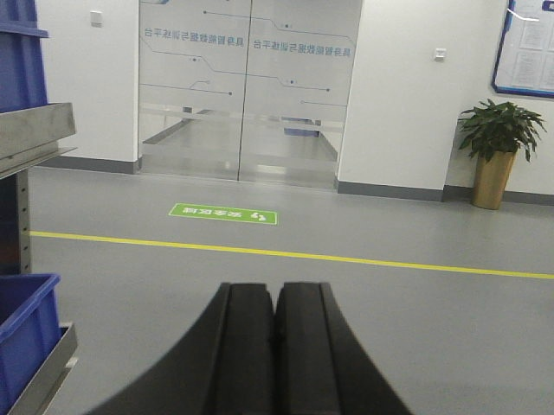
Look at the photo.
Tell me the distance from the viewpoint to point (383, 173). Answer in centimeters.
400.0cm
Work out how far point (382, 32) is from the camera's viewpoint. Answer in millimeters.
3704mm
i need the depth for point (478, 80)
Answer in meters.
3.964m
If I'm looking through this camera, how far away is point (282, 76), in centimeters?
382.6cm
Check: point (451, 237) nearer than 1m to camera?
no
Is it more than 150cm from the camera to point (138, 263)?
yes
